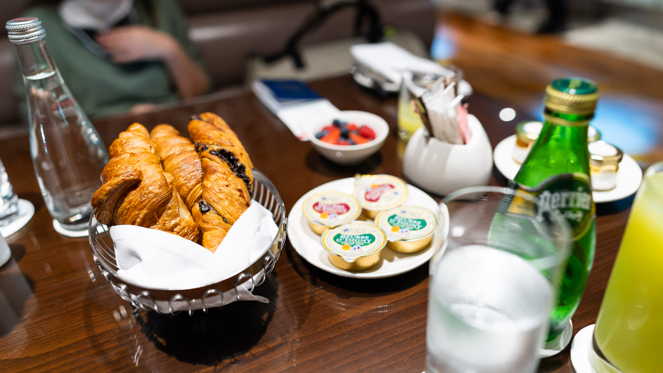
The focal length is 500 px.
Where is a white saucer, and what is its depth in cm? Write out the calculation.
Position in the image: (387, 255)
Endpoints: (287, 231), (441, 243)
Apparent span = √((441 - 287)² + (243 - 231)²) = 154 px
Physical span ≈ 15.3 cm
Depth = focal length · physical span / apparent span = 500 · 15.3 / 154 = 49.7 cm
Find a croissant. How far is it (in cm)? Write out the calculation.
Position in the image: (220, 178)
Endpoints: (214, 249), (217, 115)
Apparent span = √((217 - 214)² + (249 - 115)²) = 134 px
Physical span ≈ 12.4 cm
Depth = focal length · physical span / apparent span = 500 · 12.4 / 134 = 46.3 cm
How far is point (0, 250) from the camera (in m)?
0.500
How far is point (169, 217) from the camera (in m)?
0.428
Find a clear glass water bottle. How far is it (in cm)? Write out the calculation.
Position in the image: (57, 131)
Endpoints: (25, 18), (83, 229)
Apparent span = √((83 - 25)² + (229 - 18)²) = 219 px
Physical span ≈ 24.0 cm
Depth = focal length · physical span / apparent span = 500 · 24.0 / 219 = 54.8 cm
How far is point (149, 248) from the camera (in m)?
0.395
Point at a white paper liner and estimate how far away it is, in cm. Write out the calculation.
Position in the image: (192, 257)
Endpoints: (118, 265), (270, 244)
Apparent span = √((270 - 118)² + (265 - 244)²) = 153 px
Physical span ≈ 12.2 cm
Depth = focal length · physical span / apparent span = 500 · 12.2 / 153 = 39.9 cm
